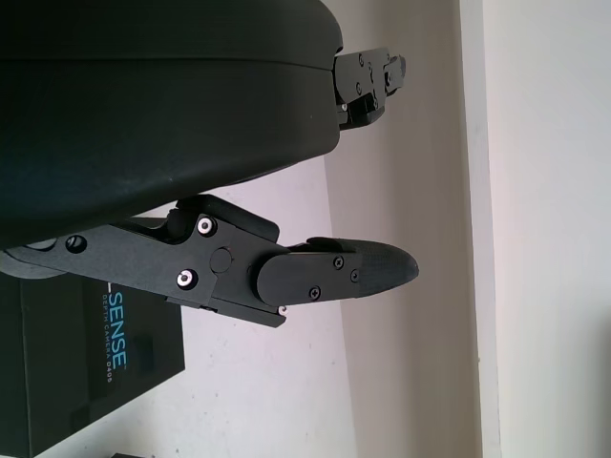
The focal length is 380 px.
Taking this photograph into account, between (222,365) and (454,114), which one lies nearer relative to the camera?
(222,365)

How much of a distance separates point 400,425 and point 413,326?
6.00 inches

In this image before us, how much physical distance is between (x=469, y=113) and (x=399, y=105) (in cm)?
7.8

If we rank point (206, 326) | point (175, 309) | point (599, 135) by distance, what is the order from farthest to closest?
point (599, 135) → point (206, 326) → point (175, 309)

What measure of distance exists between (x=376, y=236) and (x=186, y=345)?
0.966 ft

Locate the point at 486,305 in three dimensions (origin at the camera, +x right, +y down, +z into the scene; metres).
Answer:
(0.208, 0.092, 0.426)

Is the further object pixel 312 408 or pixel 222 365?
pixel 312 408

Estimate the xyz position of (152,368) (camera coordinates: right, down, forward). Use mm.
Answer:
(-69, 65, 169)

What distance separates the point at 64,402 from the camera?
5.21 inches

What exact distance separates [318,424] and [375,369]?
0.441 feet

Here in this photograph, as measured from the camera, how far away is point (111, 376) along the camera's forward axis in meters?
0.15

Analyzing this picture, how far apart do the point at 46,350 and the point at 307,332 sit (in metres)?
0.29

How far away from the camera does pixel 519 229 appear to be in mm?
415

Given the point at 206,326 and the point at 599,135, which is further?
the point at 599,135

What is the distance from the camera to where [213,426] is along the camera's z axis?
248mm

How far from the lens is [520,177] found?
403 mm

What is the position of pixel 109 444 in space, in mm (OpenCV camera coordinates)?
(-94, 105, 178)

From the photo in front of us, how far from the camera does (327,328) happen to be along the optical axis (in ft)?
1.47

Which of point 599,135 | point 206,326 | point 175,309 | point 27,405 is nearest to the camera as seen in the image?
point 27,405

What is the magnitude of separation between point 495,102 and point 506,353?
0.29m

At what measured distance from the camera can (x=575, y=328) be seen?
0.42 meters

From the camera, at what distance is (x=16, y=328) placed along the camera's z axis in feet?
0.40

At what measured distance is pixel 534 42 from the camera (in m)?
0.37
